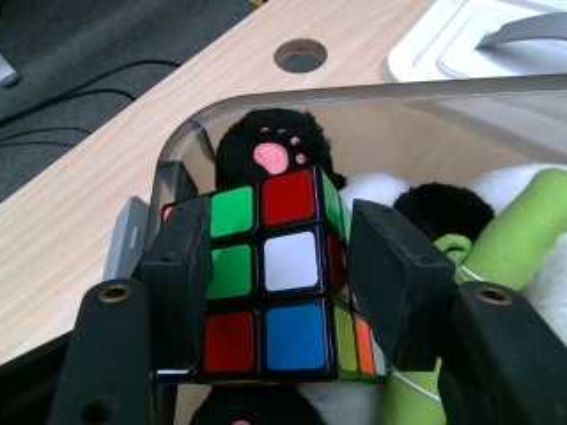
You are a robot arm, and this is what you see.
> camera to pixel (387, 41) longer than camera to the cube at (273, 273)? (Y/N)
Y
> camera to pixel (250, 243) longer than camera to pixel (194, 34)? (Y/N)
N
> camera to pixel (555, 55) longer than camera to pixel (539, 85)? (Y/N)
Y
> camera to pixel (13, 121) longer than camera to pixel (112, 270)? (Y/N)
Y
> What's the length of the vector from pixel (194, 34) to the cube at (273, 273)? Give it in millimeters.
Roughly 1517 mm in a straight line.
